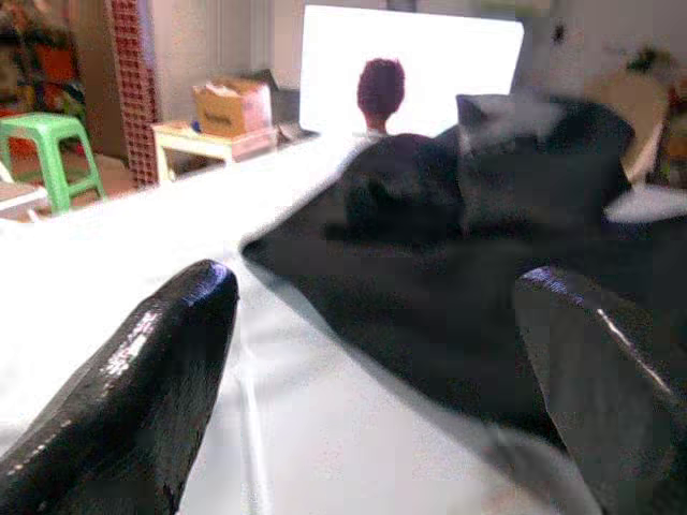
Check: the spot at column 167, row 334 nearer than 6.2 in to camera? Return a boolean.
True
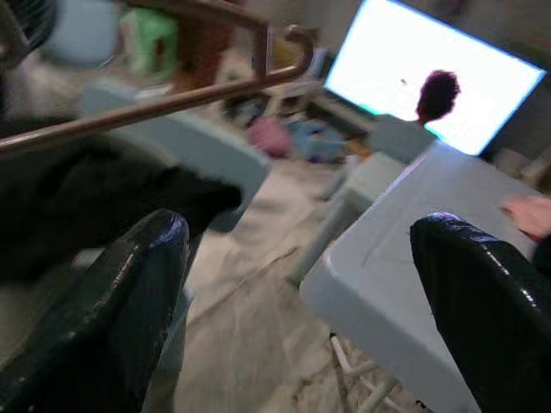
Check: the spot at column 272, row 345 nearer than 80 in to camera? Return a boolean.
True
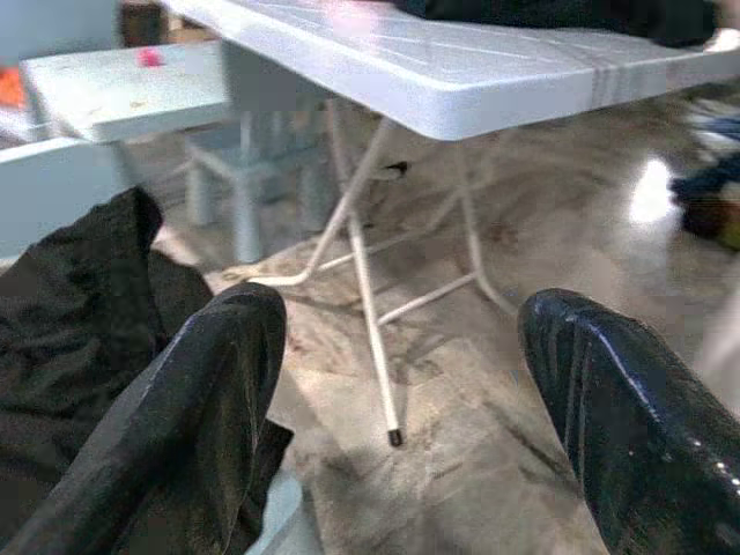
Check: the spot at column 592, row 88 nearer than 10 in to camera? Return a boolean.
False
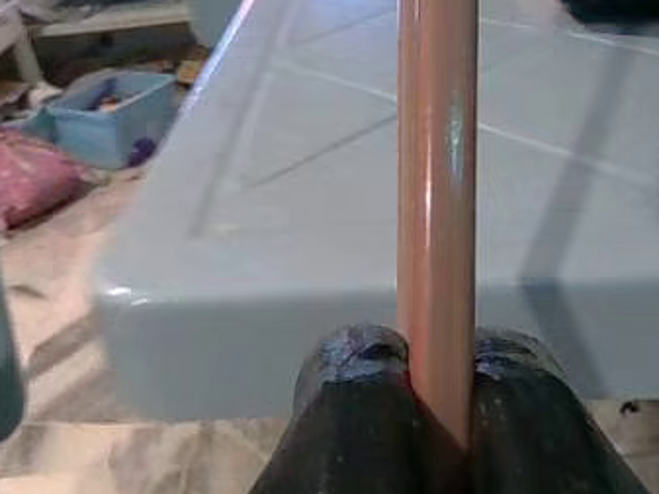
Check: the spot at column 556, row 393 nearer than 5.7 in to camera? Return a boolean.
True
